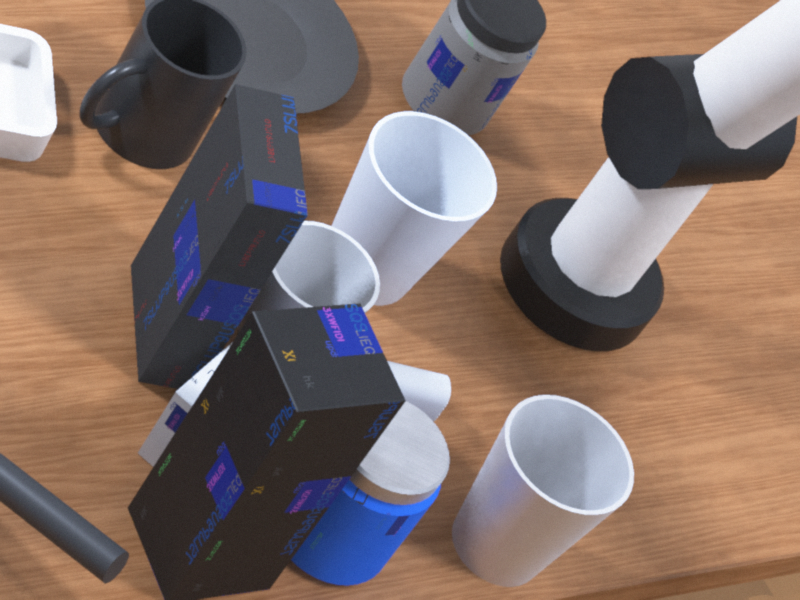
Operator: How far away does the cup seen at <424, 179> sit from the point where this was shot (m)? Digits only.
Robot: 1.90
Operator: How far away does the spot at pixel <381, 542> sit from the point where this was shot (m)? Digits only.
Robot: 1.70
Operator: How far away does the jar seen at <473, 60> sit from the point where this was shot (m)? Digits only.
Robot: 1.98
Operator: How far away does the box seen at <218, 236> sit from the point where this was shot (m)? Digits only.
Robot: 1.68
